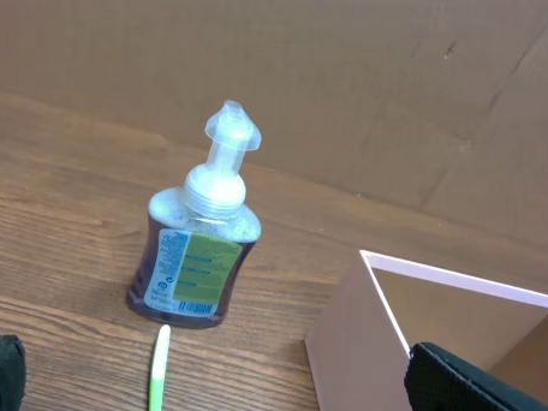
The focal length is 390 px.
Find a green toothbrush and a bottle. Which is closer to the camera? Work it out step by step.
Green toothbrush: pixel (162, 341), depth ~ 28.3 cm
Bottle: pixel (202, 222), depth ~ 25.6 cm
Comparison: 25.6 < 28.3
Closer to the camera: bottle
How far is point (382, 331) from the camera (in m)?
0.229
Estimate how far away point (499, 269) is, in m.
0.561
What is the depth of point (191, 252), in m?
0.265
